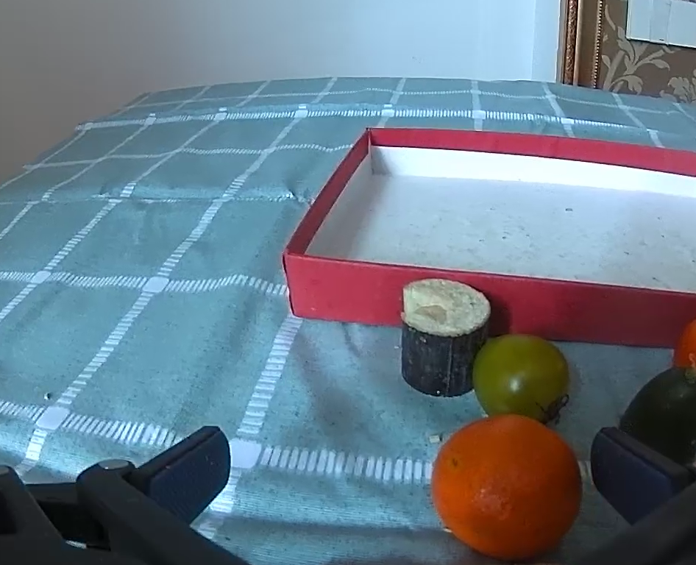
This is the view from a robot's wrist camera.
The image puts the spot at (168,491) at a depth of 10.4 centimeters.
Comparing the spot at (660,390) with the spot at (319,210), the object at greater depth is the spot at (319,210).
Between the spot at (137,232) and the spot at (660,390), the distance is 30.9 centimeters.
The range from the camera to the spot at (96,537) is 8.7 centimeters.
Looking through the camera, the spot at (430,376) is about 19.9 centimeters away.
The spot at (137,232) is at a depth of 33.9 centimeters.
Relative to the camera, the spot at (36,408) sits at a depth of 20.5 centimeters.
